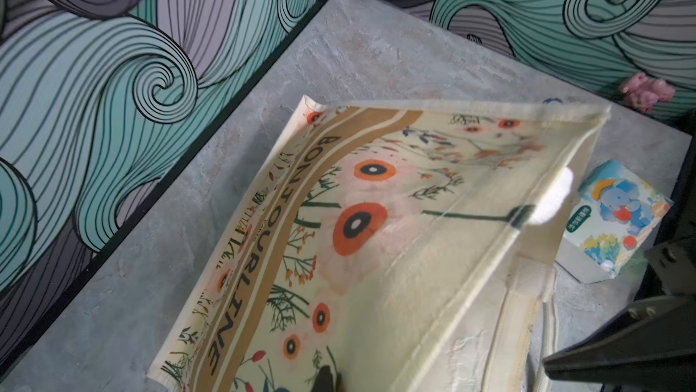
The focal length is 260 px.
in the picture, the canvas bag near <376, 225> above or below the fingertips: Above.
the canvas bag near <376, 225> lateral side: Right.
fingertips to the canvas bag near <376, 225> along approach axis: 2.3in.
